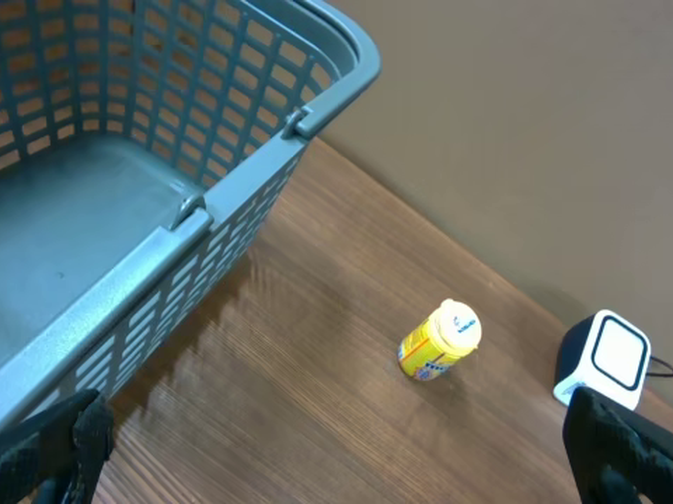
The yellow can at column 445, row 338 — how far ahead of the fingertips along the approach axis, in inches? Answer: 12.2
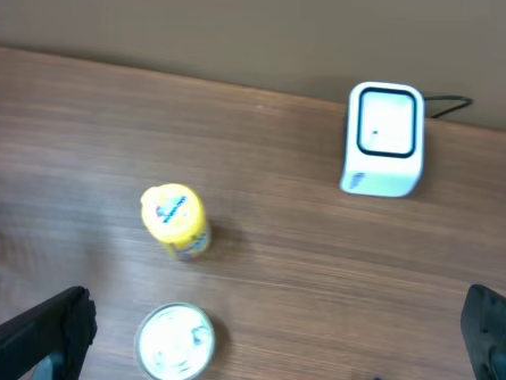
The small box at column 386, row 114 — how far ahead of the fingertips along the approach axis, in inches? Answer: 14.1
